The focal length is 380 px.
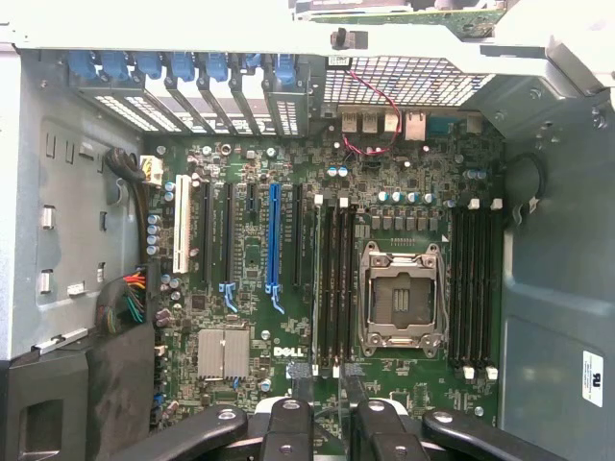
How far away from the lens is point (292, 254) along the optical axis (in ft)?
1.122

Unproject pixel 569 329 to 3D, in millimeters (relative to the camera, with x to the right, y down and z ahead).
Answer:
(180, 65, 257)

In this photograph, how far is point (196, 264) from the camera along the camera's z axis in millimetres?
344

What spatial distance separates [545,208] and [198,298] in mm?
298

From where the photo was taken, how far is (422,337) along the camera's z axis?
338 millimetres

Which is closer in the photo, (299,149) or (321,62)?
(321,62)

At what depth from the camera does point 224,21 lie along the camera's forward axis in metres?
0.193

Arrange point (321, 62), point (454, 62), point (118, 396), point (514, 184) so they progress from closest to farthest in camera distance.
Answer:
1. point (454, 62)
2. point (321, 62)
3. point (118, 396)
4. point (514, 184)

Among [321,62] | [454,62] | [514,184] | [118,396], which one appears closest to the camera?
[454,62]

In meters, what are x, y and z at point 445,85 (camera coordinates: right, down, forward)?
(0.099, -0.107, 0.269)

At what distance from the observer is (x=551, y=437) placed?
0.892 feet

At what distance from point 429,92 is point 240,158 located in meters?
0.169

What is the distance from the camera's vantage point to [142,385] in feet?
0.980

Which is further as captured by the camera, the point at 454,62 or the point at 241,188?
the point at 241,188

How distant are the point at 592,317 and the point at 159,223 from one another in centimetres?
33.8

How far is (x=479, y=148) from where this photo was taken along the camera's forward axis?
346 mm

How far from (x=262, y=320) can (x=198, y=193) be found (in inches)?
5.10

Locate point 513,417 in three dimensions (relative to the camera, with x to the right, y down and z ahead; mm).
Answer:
(178, 157, 321)

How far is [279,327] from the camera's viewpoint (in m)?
0.344

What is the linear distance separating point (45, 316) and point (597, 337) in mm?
337

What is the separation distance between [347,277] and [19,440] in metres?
0.248

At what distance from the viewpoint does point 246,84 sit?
0.239 metres

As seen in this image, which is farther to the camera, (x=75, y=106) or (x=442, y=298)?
(x=442, y=298)
